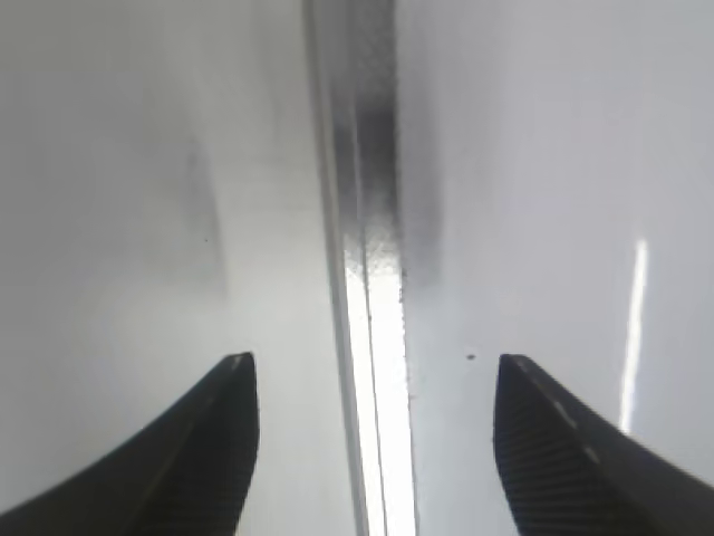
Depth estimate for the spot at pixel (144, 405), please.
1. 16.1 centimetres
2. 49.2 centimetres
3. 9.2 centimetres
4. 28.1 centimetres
1.
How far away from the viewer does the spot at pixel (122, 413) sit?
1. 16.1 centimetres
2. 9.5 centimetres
1.
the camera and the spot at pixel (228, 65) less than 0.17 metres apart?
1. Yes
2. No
1.
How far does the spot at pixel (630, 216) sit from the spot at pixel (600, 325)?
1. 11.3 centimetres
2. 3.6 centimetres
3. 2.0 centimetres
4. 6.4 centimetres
2.
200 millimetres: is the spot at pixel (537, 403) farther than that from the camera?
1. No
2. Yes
1.
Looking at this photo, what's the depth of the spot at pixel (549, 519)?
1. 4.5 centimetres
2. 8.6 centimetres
2.
